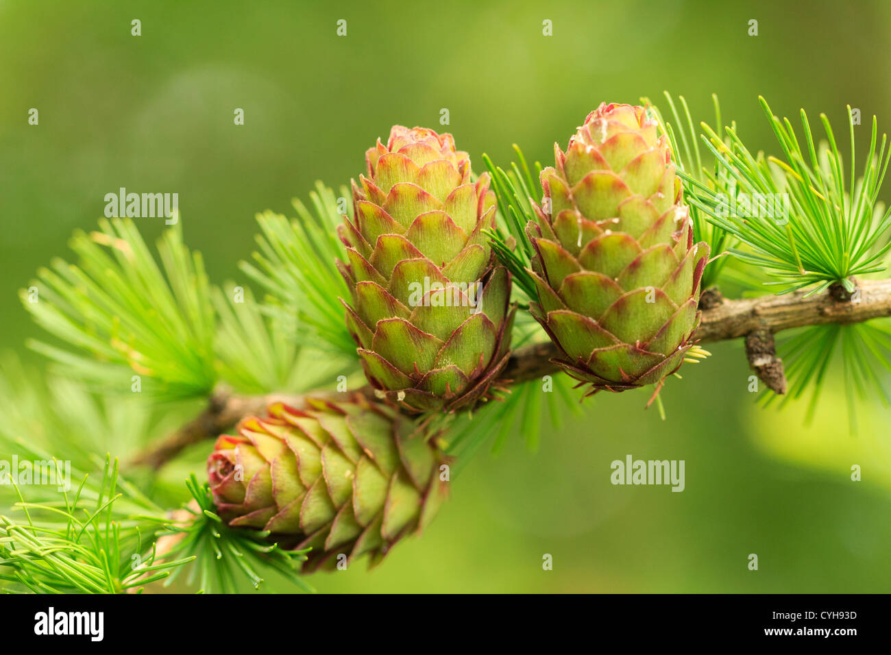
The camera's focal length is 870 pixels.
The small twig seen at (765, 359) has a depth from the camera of 11.0 cm.
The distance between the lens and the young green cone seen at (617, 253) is 9.2 cm.
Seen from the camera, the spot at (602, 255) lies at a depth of 9.2 cm.
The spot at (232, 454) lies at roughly 10.8 cm from the camera.
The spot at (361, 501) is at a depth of 10.9 cm.
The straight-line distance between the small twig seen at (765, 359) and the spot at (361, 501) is 5.4 cm.
